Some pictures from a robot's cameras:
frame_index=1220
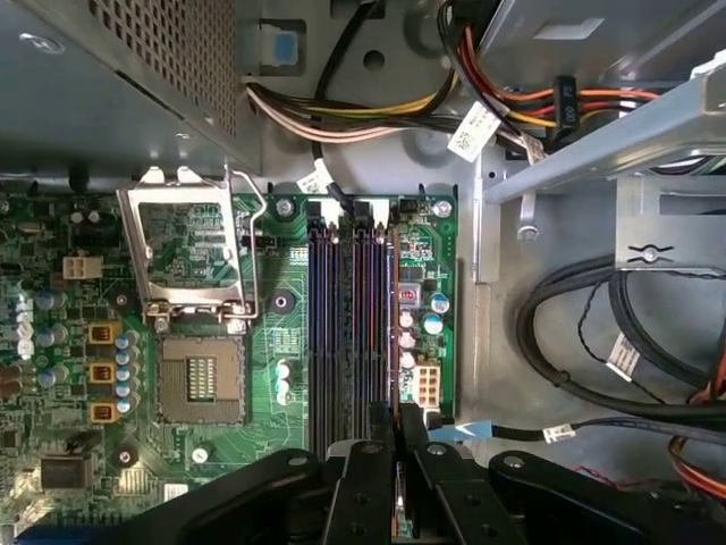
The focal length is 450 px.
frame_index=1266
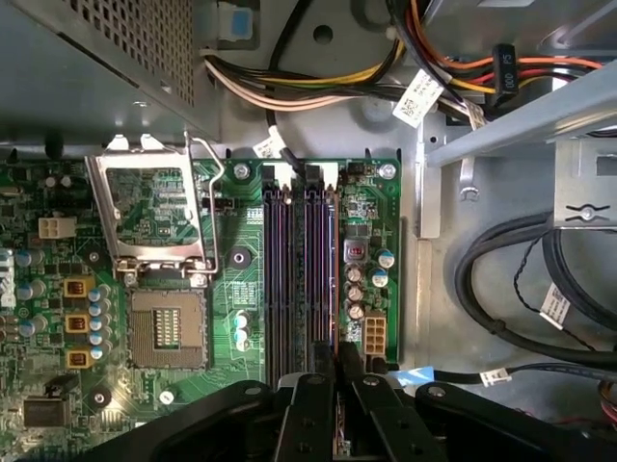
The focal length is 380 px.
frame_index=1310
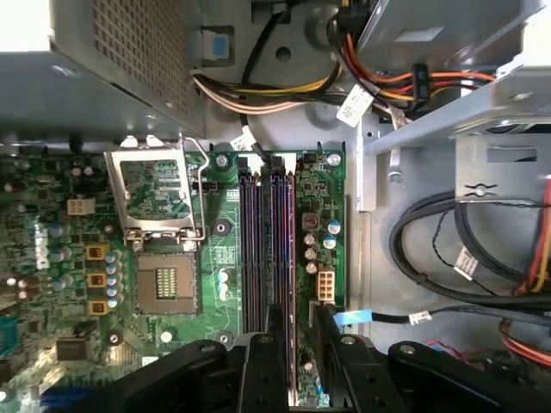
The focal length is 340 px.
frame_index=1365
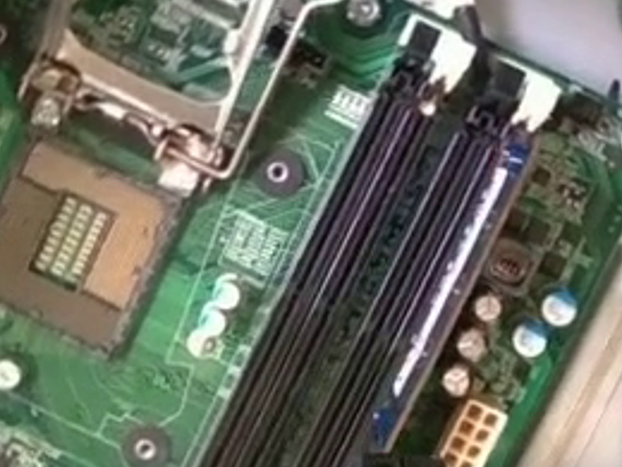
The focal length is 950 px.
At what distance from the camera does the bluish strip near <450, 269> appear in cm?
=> 20.6 centimeters
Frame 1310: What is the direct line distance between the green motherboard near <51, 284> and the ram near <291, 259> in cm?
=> 16.3 centimeters
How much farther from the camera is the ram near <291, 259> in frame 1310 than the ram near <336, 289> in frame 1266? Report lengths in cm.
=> 3.1 centimeters
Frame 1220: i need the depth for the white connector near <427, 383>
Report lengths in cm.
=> 19.9 centimeters
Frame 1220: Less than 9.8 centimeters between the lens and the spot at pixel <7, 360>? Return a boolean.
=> false
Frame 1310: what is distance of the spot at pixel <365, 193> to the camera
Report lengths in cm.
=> 22.4 centimeters
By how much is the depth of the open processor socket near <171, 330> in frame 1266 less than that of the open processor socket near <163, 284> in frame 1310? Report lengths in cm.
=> 3.1 centimeters
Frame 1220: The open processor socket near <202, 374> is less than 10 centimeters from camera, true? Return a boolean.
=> false
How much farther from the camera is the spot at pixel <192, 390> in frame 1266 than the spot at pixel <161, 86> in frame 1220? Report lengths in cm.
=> 8.8 centimeters
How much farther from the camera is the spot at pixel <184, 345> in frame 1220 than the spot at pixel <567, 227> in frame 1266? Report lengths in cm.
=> 6.1 centimeters
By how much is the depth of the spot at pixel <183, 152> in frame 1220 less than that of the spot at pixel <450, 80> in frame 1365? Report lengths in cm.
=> 4.7 centimeters
